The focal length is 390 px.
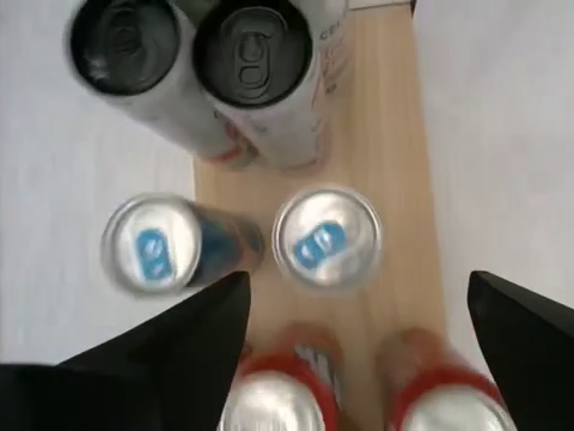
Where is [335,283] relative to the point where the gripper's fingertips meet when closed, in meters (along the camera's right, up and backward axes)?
(0.003, -0.010, -0.067)

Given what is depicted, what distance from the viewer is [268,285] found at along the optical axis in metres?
0.310

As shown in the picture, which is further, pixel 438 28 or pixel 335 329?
pixel 438 28

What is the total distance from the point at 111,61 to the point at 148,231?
0.077m

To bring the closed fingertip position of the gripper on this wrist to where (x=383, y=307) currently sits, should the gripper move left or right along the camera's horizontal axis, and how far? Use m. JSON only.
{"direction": "right", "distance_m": 0.056}

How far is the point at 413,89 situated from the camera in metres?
0.308

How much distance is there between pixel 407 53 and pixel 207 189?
0.199 m

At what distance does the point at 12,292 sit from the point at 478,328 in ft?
1.448

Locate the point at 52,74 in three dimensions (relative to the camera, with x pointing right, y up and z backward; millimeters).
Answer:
(-239, 144, -417)

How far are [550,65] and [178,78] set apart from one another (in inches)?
13.32

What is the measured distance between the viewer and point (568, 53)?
0.331 metres

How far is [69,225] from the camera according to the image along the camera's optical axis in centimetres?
39.5

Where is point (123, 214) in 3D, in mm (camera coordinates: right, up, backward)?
(-78, 0, -192)

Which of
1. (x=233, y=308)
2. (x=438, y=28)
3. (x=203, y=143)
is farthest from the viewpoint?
(x=438, y=28)

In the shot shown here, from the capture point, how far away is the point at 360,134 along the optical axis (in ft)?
1.021

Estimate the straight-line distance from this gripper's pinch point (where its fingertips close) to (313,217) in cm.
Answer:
7.1

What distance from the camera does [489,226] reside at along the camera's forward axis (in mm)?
328

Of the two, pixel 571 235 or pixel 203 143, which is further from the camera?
pixel 571 235

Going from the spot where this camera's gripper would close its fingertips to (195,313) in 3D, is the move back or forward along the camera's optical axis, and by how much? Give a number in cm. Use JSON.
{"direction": "back", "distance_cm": 3.0}

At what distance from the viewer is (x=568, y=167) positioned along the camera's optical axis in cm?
32.2

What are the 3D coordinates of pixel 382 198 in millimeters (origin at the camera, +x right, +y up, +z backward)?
(76, 14, -304)

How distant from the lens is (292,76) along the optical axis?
164 millimetres

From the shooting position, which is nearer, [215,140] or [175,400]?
[175,400]

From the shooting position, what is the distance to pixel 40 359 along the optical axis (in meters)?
0.386

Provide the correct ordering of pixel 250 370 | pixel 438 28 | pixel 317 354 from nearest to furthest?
pixel 250 370 < pixel 317 354 < pixel 438 28

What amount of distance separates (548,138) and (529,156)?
24 mm

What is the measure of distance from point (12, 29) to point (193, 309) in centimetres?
48.8
